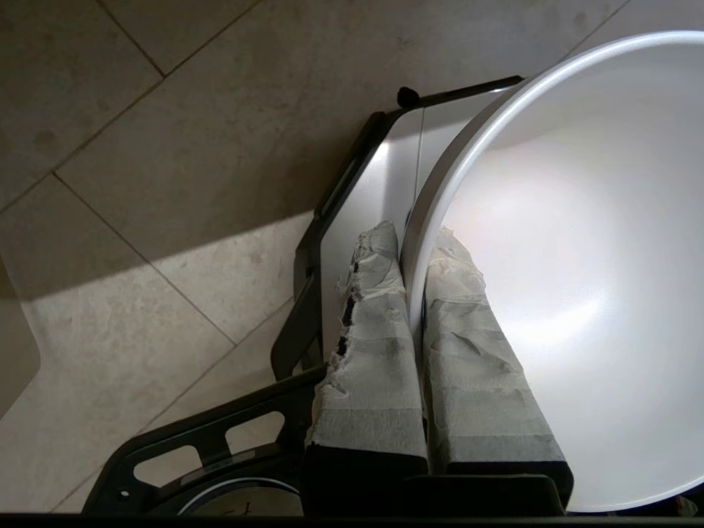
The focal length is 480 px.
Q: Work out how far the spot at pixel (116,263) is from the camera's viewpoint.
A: 0.645 metres.
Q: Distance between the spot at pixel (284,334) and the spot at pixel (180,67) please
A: 0.372 metres.
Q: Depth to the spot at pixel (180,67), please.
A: 0.612 metres.
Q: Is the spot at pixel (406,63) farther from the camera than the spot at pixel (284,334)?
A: Yes.
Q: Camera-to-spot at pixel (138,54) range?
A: 0.597 metres.
